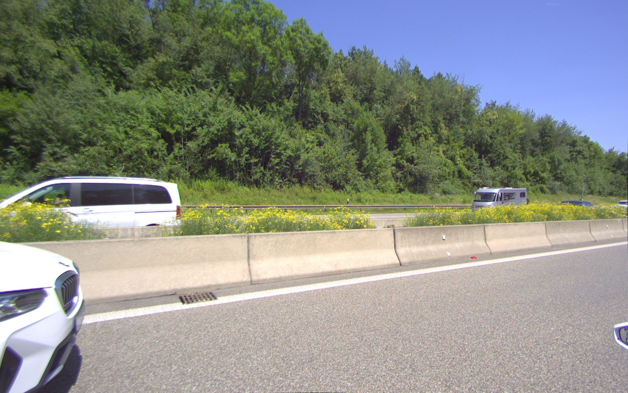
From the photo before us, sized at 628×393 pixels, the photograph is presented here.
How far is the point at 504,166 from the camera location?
61.1 metres

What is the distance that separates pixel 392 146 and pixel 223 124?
95.4ft

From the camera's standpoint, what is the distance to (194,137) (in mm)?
34065

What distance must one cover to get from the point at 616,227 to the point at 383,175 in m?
30.1

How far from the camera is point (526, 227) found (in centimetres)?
1058

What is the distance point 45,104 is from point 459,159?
179ft

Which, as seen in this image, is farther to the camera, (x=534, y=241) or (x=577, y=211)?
(x=577, y=211)

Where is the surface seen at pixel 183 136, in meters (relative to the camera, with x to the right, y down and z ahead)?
(-13.61, -6.16, 32.89)

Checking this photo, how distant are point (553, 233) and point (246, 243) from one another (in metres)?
11.3

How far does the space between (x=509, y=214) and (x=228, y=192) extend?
934cm

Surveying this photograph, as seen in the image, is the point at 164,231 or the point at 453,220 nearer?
the point at 164,231

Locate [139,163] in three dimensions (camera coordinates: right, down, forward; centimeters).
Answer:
(-1578, -299, 2875)

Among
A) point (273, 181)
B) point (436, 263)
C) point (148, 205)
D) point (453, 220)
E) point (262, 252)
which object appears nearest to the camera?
point (262, 252)

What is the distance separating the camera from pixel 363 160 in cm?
4114

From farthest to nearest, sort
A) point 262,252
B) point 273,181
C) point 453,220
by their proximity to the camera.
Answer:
point 273,181 > point 453,220 > point 262,252

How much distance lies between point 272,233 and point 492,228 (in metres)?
7.01

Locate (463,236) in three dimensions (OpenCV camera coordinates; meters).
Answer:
(4.01, 0.99, 8.80)

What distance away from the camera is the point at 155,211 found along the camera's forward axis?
8.64m

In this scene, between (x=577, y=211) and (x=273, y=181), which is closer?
(x=577, y=211)

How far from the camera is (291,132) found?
41.3 meters

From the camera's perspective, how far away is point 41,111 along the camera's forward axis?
78.3 feet

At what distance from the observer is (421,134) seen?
55.4 metres

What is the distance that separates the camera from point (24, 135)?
2474cm
